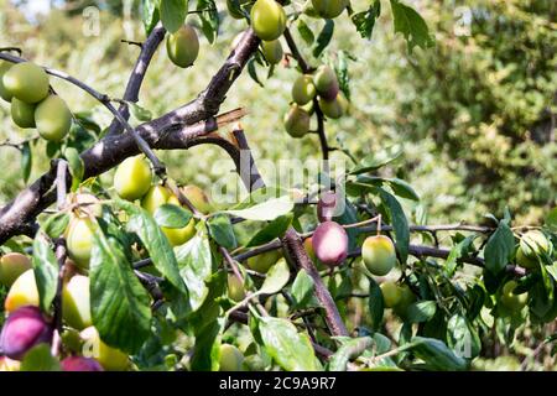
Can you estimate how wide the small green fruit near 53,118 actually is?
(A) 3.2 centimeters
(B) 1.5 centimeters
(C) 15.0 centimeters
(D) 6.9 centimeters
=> (A)
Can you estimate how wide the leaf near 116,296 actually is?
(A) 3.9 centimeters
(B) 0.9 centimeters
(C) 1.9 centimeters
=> (A)
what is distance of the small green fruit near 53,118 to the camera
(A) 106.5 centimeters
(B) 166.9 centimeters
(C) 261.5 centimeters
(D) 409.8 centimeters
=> (A)
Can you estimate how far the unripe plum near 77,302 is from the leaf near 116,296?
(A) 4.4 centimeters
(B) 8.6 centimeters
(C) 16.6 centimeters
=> (A)
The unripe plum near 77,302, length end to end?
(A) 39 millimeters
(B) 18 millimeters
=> (A)
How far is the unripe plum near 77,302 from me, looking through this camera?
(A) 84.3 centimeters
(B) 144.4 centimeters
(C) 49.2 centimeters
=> (A)
